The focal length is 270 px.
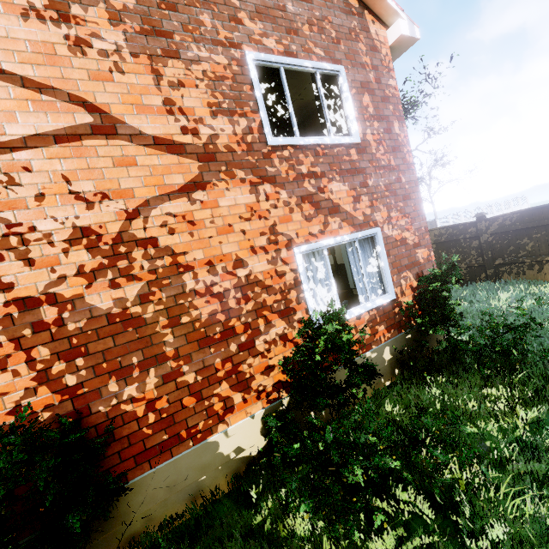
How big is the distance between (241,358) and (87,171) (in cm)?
291

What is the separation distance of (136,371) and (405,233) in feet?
17.2

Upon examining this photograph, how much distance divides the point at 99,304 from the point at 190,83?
3063mm

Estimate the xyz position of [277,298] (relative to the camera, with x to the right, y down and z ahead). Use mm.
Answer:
(45, 352, 4102)

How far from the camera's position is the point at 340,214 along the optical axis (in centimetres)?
479

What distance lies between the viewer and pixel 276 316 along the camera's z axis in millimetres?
4074

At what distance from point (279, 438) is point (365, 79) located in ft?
20.7

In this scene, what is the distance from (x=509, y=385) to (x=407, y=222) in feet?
10.6

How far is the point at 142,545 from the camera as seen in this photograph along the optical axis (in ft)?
9.98

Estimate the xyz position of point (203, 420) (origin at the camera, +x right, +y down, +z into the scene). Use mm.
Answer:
(-900, 1860, 3490)

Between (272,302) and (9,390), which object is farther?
(272,302)

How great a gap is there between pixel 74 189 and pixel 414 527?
4862mm

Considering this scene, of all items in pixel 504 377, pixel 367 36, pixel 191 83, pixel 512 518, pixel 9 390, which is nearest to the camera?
pixel 512 518

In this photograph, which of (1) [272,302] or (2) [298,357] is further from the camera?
(1) [272,302]

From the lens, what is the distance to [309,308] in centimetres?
432

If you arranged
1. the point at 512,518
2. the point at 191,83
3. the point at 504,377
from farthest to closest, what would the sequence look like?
the point at 504,377
the point at 191,83
the point at 512,518

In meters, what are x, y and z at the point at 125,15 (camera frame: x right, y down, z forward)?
(-1.82, -3.17, 3.36)

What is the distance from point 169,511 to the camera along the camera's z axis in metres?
3.24

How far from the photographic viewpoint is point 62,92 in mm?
3006

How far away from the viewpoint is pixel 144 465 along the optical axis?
315 centimetres

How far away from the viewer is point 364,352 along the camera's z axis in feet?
15.9

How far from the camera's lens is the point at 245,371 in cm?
379
